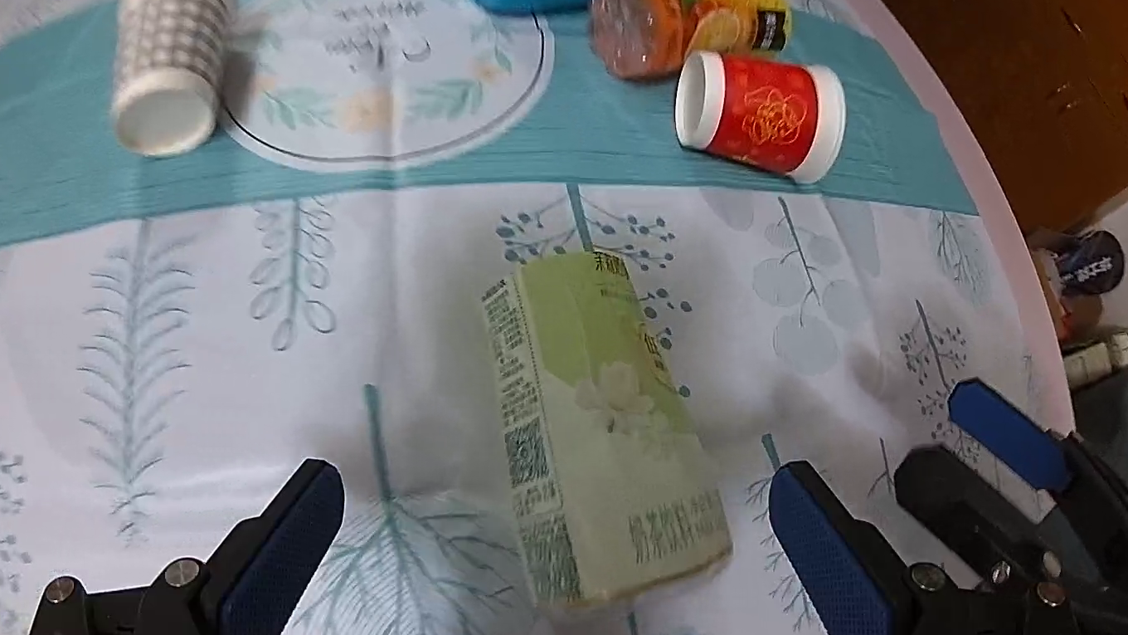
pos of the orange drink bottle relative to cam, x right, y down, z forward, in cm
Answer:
[7.2, -15.9, 22.9]
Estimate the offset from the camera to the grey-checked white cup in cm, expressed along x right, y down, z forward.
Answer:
[-16.3, -11.1, 15.5]
